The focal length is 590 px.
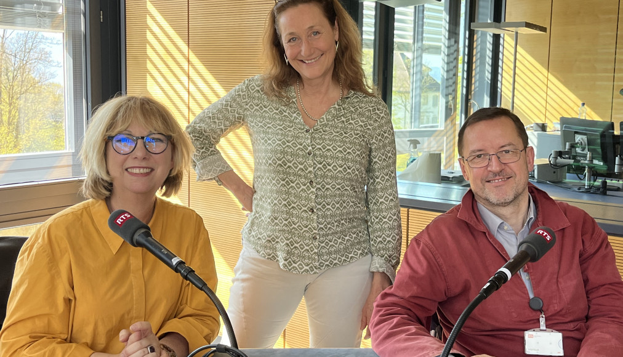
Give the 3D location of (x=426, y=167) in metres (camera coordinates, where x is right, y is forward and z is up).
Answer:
(0.67, 3.45, 0.06)

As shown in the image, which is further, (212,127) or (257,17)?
(257,17)

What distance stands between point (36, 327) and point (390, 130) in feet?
4.05

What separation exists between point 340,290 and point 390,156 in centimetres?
49

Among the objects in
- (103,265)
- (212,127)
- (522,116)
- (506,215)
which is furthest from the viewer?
(522,116)

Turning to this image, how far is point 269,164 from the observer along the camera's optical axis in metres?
2.02

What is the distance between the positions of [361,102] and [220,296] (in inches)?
83.9

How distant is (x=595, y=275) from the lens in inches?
65.9

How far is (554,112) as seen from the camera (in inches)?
127

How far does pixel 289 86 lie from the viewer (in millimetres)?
2084

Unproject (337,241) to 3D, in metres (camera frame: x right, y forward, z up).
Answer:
(0.09, 1.98, -0.21)

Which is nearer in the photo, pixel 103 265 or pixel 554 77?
pixel 103 265

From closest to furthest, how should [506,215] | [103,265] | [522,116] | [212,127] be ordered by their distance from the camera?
[103,265], [506,215], [212,127], [522,116]

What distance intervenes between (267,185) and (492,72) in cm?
179

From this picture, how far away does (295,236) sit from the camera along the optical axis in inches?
78.2

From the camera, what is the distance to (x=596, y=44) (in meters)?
3.17

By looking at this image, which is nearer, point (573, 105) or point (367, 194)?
point (367, 194)

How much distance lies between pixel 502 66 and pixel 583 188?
2.56ft

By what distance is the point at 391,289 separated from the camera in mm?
1676

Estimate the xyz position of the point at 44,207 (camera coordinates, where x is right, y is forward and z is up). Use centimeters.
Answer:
(-150, 334, -16)

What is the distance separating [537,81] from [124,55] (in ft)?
8.25

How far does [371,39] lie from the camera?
344cm

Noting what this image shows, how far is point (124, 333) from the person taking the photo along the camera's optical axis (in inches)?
52.8
